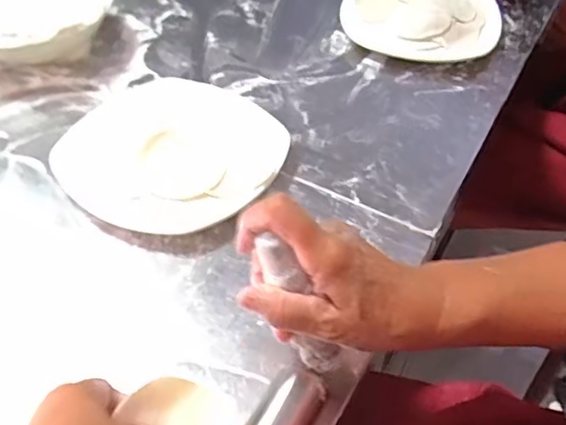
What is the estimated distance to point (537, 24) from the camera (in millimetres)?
690

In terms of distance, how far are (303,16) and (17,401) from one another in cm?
57.9

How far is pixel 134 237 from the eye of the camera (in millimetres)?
480

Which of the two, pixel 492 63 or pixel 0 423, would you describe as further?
pixel 492 63

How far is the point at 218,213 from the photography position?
18.90 inches

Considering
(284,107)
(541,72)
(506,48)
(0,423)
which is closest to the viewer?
(0,423)

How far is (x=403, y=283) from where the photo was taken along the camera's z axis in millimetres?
339

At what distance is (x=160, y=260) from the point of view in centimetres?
47.1

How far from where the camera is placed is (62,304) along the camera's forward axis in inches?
17.55

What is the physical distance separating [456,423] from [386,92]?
0.339 metres

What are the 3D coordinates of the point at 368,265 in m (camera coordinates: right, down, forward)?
(0.049, 0.030, 0.334)

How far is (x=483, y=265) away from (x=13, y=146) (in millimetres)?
425

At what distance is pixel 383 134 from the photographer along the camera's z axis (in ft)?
1.870

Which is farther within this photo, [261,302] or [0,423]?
[0,423]

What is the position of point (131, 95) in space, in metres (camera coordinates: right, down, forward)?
(-0.149, -0.116, 0.598)

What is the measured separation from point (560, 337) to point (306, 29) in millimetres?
549

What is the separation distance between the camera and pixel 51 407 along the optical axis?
1.016 feet

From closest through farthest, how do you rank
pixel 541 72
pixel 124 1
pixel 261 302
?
pixel 261 302, pixel 124 1, pixel 541 72

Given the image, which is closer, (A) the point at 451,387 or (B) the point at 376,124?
(A) the point at 451,387

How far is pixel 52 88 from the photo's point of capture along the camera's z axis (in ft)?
2.009

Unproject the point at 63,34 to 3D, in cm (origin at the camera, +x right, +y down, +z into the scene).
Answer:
(-20.8, -16.9, 57.9)

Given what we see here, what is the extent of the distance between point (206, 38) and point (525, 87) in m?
0.463

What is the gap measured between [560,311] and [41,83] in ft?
1.736
